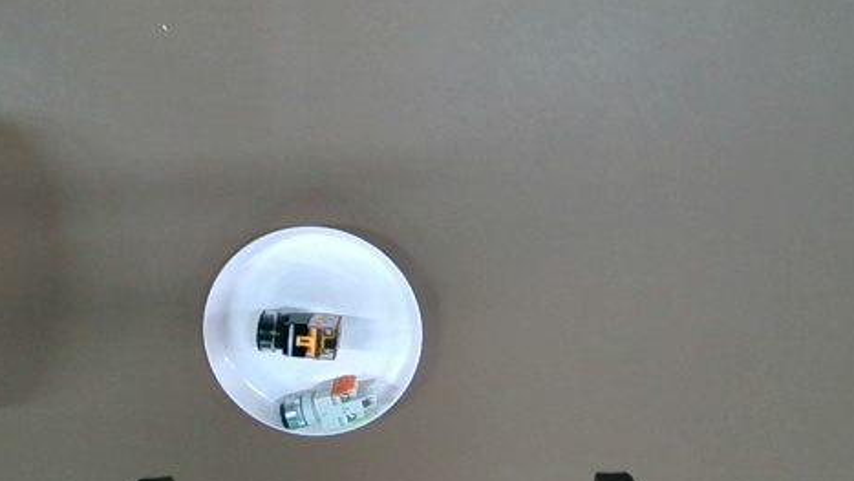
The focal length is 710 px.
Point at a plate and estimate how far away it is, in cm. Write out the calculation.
Location: (315, 269)
Edge pixels: (203, 331), (421, 331)
Apparent size = 421 − 203 = 218 px
True size ≈ 18.4 cm
Depth = focal length × true size / apparent size = 710 × 18.4 / 218 = 59.9 cm
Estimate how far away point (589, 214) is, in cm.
59.4
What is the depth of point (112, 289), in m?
0.609
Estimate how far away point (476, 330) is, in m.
0.614
